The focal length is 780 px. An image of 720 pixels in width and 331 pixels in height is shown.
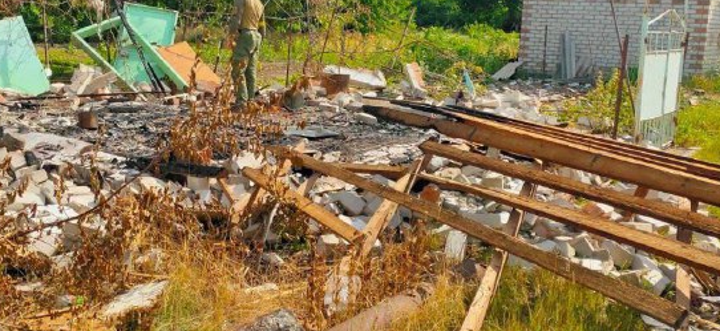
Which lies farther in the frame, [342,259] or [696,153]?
[696,153]

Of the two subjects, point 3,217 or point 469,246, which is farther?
point 469,246

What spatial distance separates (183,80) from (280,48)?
8.89 metres

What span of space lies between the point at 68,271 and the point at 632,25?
16.0m

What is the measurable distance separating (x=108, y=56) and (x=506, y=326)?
27.7 ft

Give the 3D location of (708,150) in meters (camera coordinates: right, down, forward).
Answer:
(3.88, -0.17, 9.00)

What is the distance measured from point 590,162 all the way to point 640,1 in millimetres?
13956

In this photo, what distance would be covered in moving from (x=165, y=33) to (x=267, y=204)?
709cm

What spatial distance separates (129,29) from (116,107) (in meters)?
1.64

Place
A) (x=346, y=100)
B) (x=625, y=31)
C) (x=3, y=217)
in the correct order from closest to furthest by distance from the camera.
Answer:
(x=3, y=217) < (x=346, y=100) < (x=625, y=31)

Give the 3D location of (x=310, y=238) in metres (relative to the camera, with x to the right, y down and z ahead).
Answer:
(-0.31, 0.45, 4.83)

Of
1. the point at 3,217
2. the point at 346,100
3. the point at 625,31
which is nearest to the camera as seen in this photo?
the point at 3,217

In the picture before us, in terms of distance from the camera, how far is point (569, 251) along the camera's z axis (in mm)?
4850

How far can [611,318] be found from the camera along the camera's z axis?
3982 millimetres

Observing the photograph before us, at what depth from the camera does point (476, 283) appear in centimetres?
418

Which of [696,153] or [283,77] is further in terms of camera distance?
[283,77]

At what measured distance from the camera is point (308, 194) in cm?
541

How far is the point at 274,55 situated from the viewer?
1897 cm

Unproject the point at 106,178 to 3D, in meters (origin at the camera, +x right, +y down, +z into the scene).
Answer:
(-1.94, 0.10, 5.85)

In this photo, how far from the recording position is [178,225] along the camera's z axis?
4311mm

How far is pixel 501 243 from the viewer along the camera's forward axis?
398 centimetres

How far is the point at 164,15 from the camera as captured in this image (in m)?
11.3

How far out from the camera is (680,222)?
408 cm
